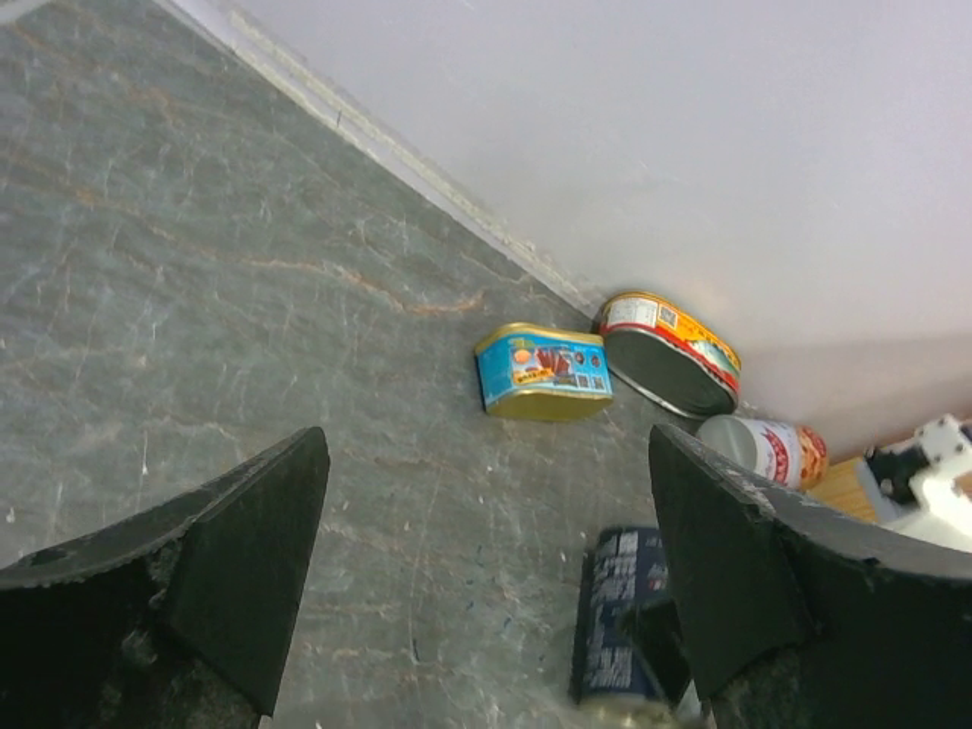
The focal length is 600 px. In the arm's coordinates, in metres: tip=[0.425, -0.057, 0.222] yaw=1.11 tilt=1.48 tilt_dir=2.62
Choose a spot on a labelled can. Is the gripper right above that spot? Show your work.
Labelled can: pixel (662, 353)
Going straight down, the gripper lands at: (253, 596)
Error right in the image ≈ 0.268 m
Error up in the image ≈ 0.211 m
Image right, in the arm's axes = (cos(yaw), sin(yaw)) = (cos(1.11), sin(1.11)) = (0.445, 0.896)
Image up, in the arm's axes = (-sin(yaw), cos(yaw)) = (-0.896, 0.445)
Move = error right × image right + error up × image up = 0.268 × (0.445, 0.896) + 0.211 × (-0.896, 0.445) = (-0.070, 0.334) m
Target = tip + move = (0.425, -0.057) + (-0.070, 0.334) = (0.355, 0.277) m
Distance to move = √((-0.070)² + 0.334²) = 0.341 m
Lined up (within 0.02 m)? 0.341 ≥ 0.02, so no
